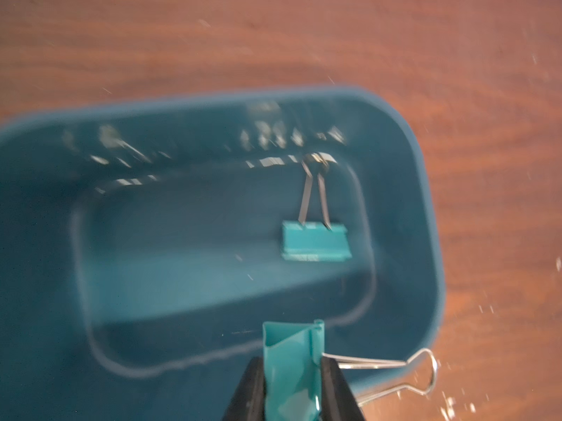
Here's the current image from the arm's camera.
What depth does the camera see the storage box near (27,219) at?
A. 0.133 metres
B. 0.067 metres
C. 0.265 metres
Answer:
A
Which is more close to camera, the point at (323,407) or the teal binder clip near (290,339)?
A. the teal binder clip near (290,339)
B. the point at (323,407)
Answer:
B
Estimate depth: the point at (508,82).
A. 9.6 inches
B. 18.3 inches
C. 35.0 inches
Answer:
A
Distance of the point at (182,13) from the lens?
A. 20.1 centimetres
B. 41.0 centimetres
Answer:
A
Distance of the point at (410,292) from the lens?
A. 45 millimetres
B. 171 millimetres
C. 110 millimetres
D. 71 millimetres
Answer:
B
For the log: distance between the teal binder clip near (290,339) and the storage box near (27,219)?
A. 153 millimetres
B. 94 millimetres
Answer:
A
